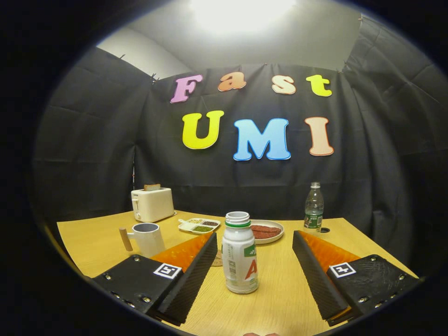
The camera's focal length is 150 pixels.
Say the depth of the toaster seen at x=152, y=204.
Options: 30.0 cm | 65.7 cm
65.7 cm
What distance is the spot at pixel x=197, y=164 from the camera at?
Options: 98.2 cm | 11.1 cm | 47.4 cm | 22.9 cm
98.2 cm
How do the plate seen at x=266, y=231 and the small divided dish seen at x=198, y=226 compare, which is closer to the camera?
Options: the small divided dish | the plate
the plate
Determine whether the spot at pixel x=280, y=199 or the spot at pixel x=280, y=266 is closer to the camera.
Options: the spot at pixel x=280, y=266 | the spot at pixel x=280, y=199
the spot at pixel x=280, y=266
